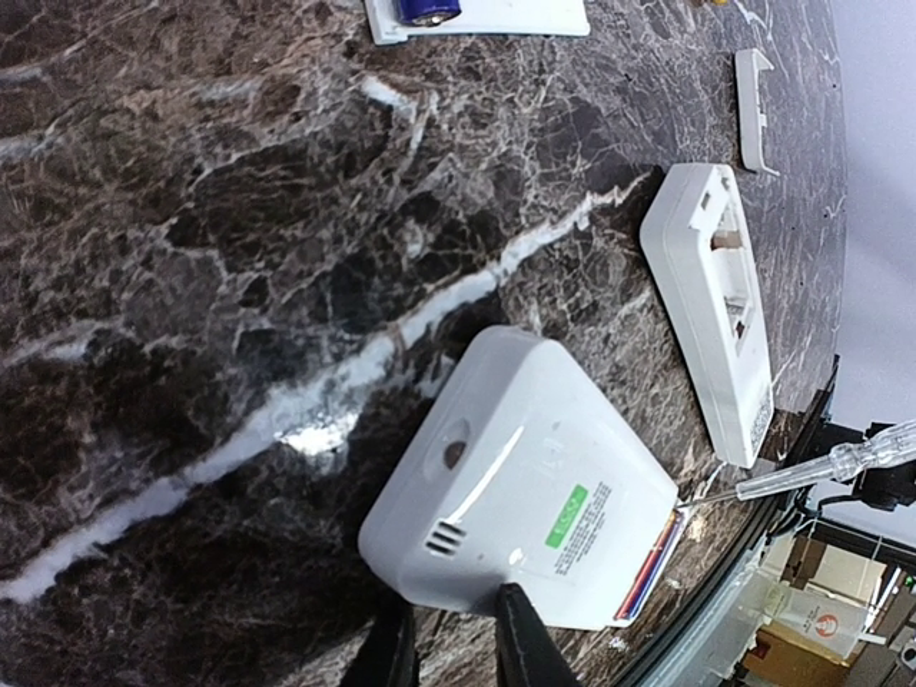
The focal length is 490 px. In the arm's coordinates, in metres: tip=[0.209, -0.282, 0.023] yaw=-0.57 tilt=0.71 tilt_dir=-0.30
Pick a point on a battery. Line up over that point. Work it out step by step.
Battery: at (421, 17)
Going straight down, the gripper lands at: (422, 578)
Offset right in the image ~ -0.003 m
Offset up in the image ~ 0.110 m
Image right, in the arm's axes = (cos(yaw), sin(yaw)) = (cos(-0.57), sin(-0.57)) = (0.842, -0.540)
Image up, in the arm's axes = (-sin(yaw), cos(yaw)) = (0.540, 0.842)
Move = offset right * image right + offset up * image up = -0.003 * (0.842, -0.540) + 0.110 * (0.540, 0.842) = (0.057, 0.094) m
Target = tip + move = (0.209, -0.282) + (0.057, 0.094) = (0.266, -0.188) m
Length of the move = sqrt(0.057**2 + 0.094**2) = 0.110 m
Lined up before moving (within 0.02 m)? 0.110 >= 0.02, so no
